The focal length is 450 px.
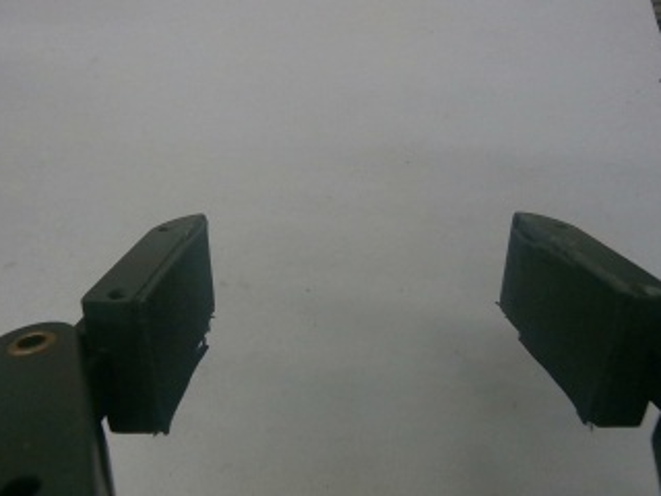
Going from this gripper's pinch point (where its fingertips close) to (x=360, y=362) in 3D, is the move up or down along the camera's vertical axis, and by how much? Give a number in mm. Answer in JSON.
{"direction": "down", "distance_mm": 27}

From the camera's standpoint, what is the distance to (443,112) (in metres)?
0.18

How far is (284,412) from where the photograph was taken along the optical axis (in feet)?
0.42

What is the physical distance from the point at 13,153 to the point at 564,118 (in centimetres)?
22.5

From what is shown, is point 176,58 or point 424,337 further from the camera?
point 176,58

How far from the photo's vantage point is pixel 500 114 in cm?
17.3

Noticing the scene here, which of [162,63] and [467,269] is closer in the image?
[467,269]

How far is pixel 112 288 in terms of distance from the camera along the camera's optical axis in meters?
0.07

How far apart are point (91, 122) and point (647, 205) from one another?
217 millimetres

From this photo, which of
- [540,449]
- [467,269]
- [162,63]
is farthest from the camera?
[162,63]

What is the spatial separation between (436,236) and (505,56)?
94 millimetres

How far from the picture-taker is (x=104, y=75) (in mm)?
209

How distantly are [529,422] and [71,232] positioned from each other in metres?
0.17

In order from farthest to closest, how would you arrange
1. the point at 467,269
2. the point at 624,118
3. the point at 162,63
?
the point at 162,63 → the point at 624,118 → the point at 467,269

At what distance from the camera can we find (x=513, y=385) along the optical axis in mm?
125

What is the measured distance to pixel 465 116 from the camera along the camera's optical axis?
0.17 m

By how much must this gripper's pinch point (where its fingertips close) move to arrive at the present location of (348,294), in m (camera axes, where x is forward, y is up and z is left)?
(0.031, -0.008, 0.002)

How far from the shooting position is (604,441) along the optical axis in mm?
115

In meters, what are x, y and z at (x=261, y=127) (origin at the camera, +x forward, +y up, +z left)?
(0.183, 0.049, 0.028)

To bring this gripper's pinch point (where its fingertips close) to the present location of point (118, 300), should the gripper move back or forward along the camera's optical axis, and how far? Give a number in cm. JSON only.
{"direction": "back", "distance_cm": 4.4}

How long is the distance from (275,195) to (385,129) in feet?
0.17

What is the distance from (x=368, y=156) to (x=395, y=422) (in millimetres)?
95

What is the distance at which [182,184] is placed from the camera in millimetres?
172

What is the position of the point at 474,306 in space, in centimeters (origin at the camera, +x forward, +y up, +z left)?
(13.7, -1.8, -4.4)

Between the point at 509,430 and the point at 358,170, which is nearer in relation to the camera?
the point at 509,430

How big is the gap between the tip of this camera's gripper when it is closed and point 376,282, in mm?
33

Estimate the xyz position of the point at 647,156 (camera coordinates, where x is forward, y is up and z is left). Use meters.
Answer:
(0.157, 0.032, -0.111)
